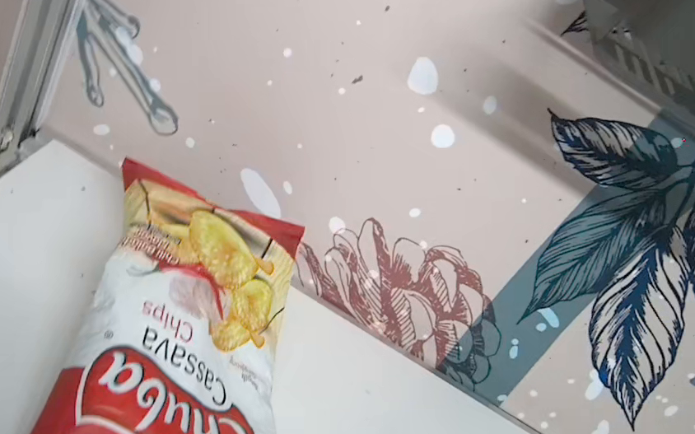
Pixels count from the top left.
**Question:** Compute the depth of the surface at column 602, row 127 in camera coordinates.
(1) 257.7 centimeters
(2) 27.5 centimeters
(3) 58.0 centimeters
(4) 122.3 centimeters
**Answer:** 3

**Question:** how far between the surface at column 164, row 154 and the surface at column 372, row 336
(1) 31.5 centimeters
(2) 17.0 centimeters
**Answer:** 1

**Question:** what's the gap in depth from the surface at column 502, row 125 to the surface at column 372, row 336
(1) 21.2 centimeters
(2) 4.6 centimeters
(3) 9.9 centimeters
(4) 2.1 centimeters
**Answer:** 3

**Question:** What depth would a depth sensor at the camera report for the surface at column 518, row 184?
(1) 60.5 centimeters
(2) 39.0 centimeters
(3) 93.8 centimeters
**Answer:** 1

